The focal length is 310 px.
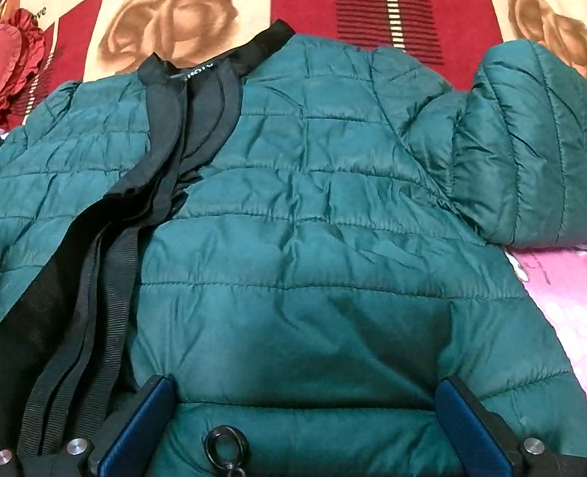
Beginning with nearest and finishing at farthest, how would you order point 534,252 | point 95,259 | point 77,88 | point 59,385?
point 59,385
point 95,259
point 534,252
point 77,88

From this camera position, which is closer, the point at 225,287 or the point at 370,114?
the point at 225,287

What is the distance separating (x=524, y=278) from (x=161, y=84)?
34.4 cm

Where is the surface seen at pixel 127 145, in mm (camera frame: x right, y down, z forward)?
(-133, -81, 218)

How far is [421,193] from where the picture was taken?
186 millimetres

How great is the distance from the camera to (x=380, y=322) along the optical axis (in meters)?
0.10

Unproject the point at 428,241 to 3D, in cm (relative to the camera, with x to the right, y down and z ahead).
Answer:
(7.1, 0.0, 15.3)

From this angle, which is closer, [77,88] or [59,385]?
[59,385]

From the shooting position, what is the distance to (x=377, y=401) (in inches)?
3.35

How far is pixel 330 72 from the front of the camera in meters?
0.24

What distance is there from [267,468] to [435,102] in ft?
0.85

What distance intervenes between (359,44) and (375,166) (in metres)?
0.20

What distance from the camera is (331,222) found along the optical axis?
6.21 inches

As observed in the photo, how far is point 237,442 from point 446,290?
0.10 m

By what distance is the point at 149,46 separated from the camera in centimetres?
30.8

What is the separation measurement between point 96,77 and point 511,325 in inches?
19.55

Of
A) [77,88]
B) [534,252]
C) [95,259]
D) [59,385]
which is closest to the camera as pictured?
[59,385]

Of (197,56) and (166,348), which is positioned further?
(197,56)

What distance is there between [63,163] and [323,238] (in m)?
0.23

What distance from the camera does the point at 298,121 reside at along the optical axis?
217 millimetres

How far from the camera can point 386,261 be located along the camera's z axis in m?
0.13

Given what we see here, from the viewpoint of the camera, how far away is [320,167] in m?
0.20

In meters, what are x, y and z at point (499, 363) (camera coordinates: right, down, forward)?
(0.078, 0.044, 0.090)
